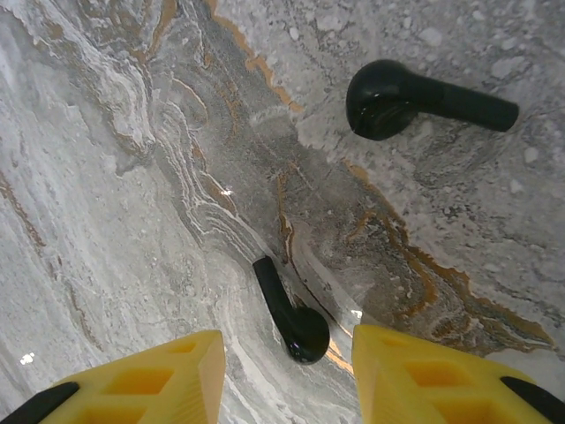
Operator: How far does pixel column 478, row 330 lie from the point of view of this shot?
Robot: 83 millimeters.
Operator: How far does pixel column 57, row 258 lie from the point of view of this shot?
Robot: 152 millimeters.
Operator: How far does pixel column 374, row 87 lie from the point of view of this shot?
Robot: 70 millimeters.
